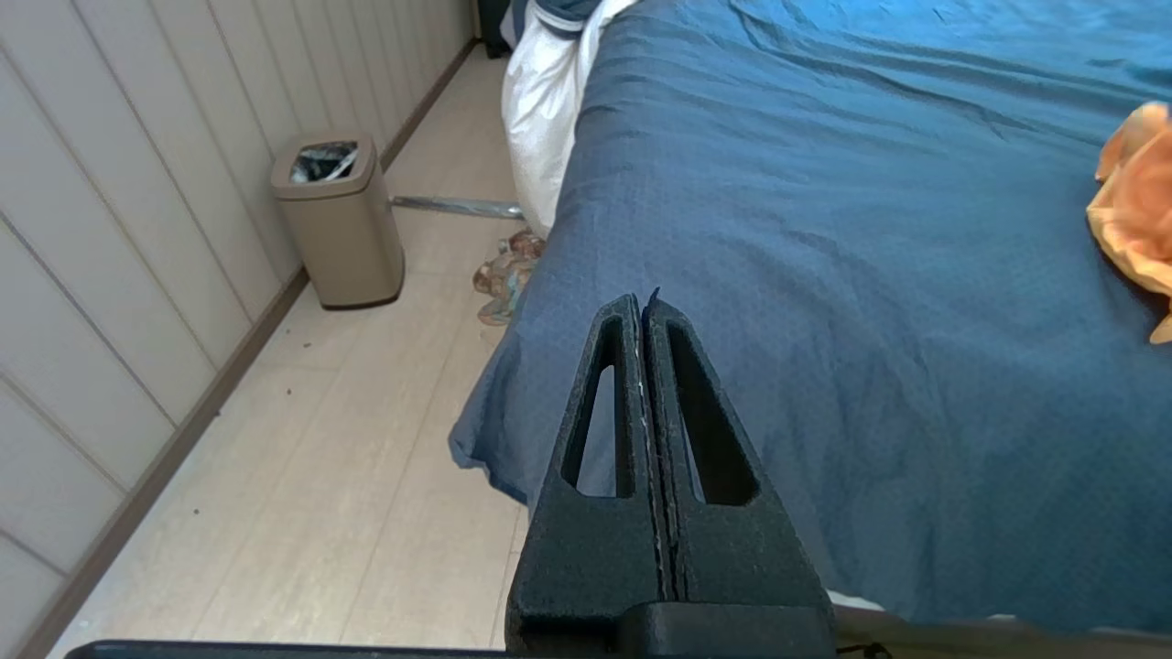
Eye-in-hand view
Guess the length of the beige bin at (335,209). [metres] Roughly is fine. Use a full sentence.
The longest visible dimension of the beige bin at (335,209) is 0.33 m.
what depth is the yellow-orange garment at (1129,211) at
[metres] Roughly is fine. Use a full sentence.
The z-distance from the camera to the yellow-orange garment at (1129,211) is 0.39 m.
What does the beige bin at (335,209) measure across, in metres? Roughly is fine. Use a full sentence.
The beige bin at (335,209) is roughly 0.17 m across.
